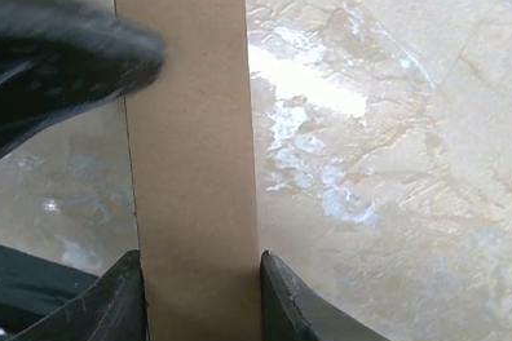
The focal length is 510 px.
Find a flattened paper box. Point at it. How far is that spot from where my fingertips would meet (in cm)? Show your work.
Where the fingertips would meet: pixel (204, 264), depth ≈ 14.9 cm
Flattened paper box: pixel (184, 66), depth ≈ 12.1 cm
Ahead = object depth − fingertip depth = 12.1 − 14.9 = -2.8 cm
Right of the fingertips ≈ -0.5 cm
Down from the fingertips ≈ -5.0 cm
Distance = √(ahead² + right² + down²) = √((-2.8)² + (-0.5)² + (-5.0)²) = 5.8 cm
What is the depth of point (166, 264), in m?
0.129
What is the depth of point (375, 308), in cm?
29.2
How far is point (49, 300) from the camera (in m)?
0.263
